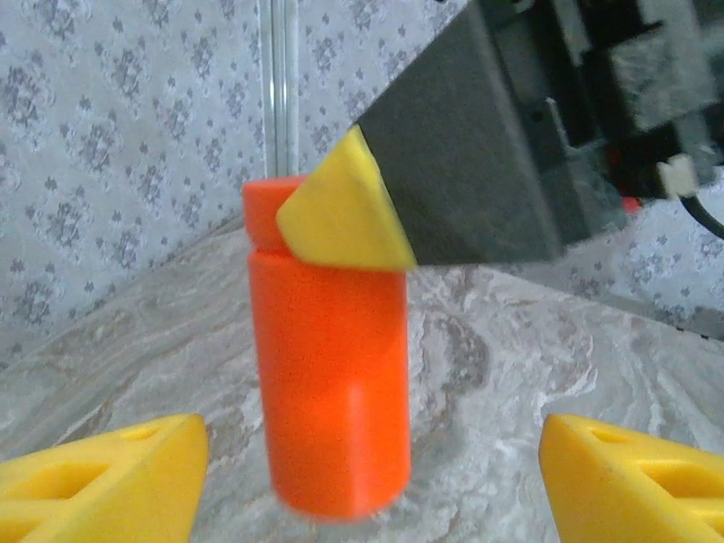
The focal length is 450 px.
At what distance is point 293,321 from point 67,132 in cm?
44.0

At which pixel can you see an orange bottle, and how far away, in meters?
(329,386), 0.132 meters

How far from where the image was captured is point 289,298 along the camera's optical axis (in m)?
0.129

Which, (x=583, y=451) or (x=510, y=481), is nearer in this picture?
(x=583, y=451)

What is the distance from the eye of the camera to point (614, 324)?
56.4cm

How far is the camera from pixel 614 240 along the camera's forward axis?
617 mm

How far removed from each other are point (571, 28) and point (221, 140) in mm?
622

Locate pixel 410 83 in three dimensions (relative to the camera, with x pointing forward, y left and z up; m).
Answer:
(0.095, -0.009, 0.041)

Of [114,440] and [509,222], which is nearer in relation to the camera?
[114,440]

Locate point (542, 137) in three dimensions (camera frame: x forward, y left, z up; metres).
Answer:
(0.101, -0.040, 0.031)

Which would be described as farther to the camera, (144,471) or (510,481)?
(510,481)

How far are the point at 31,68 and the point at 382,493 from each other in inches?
18.37

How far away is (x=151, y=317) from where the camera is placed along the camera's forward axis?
19.74 inches

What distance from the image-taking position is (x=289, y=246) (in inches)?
4.87

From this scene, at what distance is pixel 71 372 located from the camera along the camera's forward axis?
431 mm

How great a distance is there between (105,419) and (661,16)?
46.3 cm

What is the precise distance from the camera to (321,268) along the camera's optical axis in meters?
0.124

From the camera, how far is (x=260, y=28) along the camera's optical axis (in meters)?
0.644
